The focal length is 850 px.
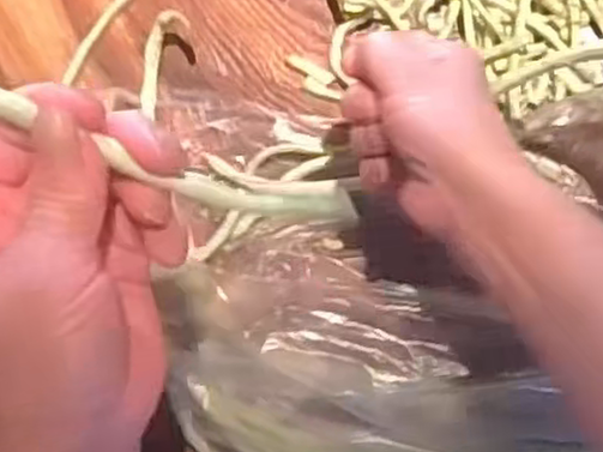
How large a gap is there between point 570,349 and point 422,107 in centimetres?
11.7

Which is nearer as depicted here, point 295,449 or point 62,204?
point 62,204

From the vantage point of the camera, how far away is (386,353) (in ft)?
1.478

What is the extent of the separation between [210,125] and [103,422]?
274 mm

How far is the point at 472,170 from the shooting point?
1.115 feet

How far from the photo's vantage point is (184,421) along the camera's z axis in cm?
48.7

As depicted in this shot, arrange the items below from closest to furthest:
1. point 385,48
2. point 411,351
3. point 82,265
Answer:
point 82,265 → point 385,48 → point 411,351

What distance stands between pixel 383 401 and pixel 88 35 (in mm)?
273

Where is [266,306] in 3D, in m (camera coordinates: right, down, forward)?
(-0.019, 0.048, 0.510)

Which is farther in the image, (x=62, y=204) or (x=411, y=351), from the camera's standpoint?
(x=411, y=351)

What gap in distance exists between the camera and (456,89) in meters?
0.362

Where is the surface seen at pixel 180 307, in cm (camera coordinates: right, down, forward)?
(-6.5, 4.5, 48.4)

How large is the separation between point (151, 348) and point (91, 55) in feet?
0.929

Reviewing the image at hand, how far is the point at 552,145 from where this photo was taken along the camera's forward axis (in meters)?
0.499

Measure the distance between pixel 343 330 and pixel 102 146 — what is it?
8.48 inches

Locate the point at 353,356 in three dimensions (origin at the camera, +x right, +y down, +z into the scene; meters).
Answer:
(0.028, 0.070, 0.450)

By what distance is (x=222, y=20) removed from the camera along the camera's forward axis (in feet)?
1.737

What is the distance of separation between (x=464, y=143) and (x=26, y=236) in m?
0.170

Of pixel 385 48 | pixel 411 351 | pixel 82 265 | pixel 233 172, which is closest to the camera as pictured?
pixel 82 265

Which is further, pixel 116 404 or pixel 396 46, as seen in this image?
pixel 396 46

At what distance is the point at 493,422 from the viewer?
481mm

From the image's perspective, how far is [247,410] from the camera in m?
0.484

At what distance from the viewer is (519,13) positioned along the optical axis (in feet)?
1.609
